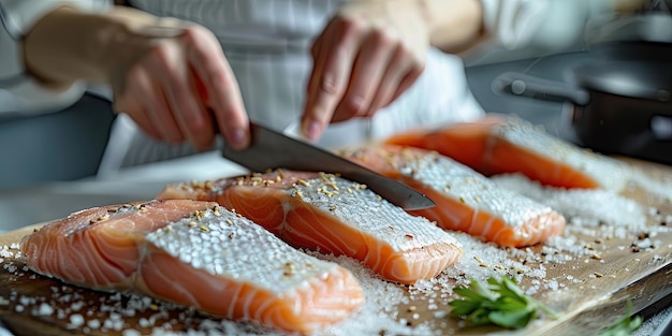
viewer distance to the knife @ (319, 161) = 69.8 cm
viewer distance to the salmon fillet @ (333, 219) = 62.3 cm
viewer distance to the parsley sprig @ (496, 304) = 55.5 cm
viewer distance to the surface at (506, 175) = 78.7 cm
